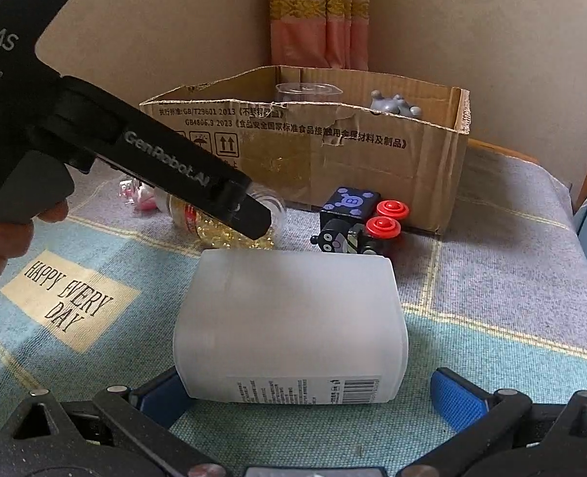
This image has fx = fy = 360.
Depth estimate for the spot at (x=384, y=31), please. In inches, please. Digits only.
37.2
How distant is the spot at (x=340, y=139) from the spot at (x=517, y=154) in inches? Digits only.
12.5
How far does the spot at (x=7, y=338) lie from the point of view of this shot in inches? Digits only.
6.4
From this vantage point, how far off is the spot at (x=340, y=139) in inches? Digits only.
8.7
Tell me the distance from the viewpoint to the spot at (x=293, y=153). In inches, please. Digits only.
9.5
